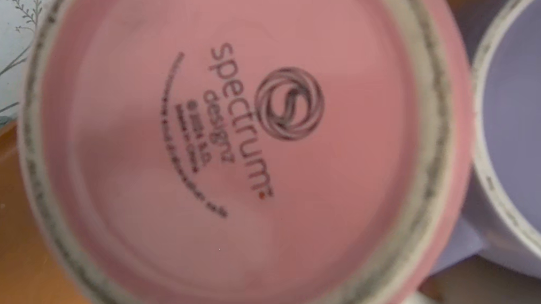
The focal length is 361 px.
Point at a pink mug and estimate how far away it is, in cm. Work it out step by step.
Position in the image: (231, 109)
Edge pixels: (25, 70), (468, 174)
Size in pixels = sqrt((468 - 25)**2 + (174 - 70)**2) = 455 px
Real size ~ 8.0 cm
Distance = focal length * real size / size in pixels = 361 * 8.0 / 455 = 6.3 cm
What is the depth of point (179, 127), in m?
0.068
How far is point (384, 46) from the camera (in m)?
0.060
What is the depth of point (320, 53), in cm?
6.3
